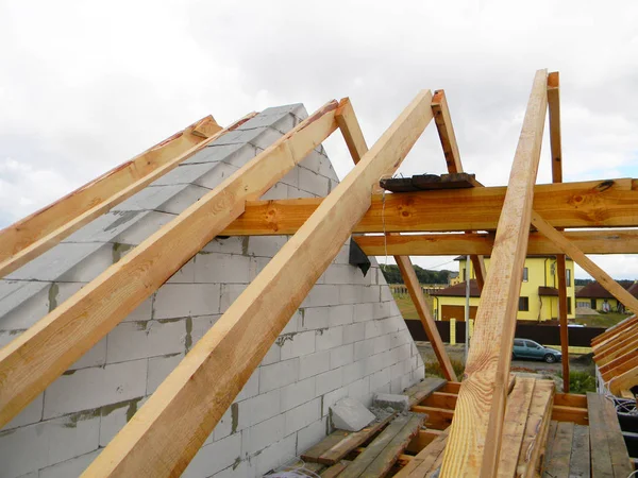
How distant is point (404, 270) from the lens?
5371 mm

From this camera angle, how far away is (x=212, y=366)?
151 centimetres

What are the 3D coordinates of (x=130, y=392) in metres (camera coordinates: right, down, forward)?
(-1.09, 0.89, 2.64)

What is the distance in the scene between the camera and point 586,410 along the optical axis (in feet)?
18.2

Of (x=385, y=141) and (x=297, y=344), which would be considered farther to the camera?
(x=297, y=344)

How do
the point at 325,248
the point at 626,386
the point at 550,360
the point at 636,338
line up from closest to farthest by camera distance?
the point at 325,248
the point at 626,386
the point at 636,338
the point at 550,360

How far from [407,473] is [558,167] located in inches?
141

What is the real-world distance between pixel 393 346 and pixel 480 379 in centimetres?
501

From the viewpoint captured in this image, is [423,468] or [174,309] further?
[423,468]

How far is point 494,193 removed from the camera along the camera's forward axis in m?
2.69

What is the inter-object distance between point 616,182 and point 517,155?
1.77ft

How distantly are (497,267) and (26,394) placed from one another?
1.89 m

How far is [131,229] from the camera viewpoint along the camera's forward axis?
102 inches

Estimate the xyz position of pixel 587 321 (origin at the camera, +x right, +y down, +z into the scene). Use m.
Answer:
(20.59, 6.32, 35.06)

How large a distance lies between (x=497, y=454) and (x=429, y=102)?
3.57m

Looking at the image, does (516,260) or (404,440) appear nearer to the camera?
(516,260)

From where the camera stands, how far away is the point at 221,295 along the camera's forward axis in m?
3.36

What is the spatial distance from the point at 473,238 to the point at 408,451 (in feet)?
8.73

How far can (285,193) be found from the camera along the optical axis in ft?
13.8

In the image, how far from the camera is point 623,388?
361 cm

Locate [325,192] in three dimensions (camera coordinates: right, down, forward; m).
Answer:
(0.07, -0.50, 4.93)

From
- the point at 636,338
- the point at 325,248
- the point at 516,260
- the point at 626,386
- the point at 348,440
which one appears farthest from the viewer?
the point at 636,338

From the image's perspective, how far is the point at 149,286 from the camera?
2.37 metres
